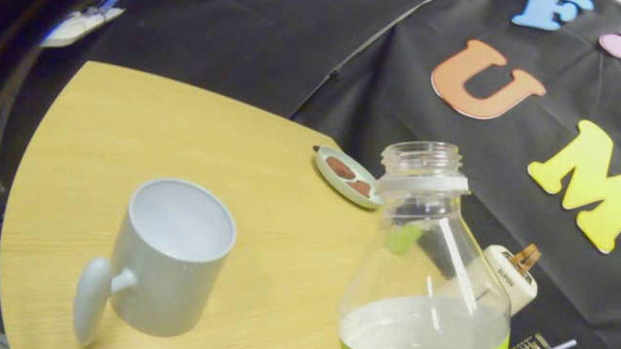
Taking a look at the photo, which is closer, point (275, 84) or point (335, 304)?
point (335, 304)

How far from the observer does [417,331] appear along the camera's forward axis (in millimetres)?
73

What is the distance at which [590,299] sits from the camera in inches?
17.95

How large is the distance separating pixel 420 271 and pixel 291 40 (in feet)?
3.372

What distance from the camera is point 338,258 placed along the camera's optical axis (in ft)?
1.498

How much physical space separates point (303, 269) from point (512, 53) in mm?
936

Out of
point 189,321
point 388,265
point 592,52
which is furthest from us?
point 592,52

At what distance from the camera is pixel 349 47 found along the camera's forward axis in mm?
1030

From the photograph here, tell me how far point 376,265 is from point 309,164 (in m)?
0.659

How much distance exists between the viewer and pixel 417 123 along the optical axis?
85.1cm

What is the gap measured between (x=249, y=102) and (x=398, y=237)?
1.034 m

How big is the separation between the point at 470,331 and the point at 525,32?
112.7 cm

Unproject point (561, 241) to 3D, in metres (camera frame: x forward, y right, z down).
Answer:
(0.557, 0.606, 0.164)

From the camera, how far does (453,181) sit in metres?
0.095

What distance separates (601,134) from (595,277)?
1.520 feet

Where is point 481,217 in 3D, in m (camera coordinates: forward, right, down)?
(0.687, 0.426, 0.116)

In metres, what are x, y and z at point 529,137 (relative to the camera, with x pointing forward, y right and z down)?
(0.677, 0.557, -0.146)

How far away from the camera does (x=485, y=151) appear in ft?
2.405

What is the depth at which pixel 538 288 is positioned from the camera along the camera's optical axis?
0.553m

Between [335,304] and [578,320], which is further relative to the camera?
[578,320]

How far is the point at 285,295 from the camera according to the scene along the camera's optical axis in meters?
0.319

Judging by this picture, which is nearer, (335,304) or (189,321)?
(189,321)

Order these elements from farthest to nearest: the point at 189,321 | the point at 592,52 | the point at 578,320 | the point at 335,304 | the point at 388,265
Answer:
the point at 592,52, the point at 578,320, the point at 335,304, the point at 189,321, the point at 388,265
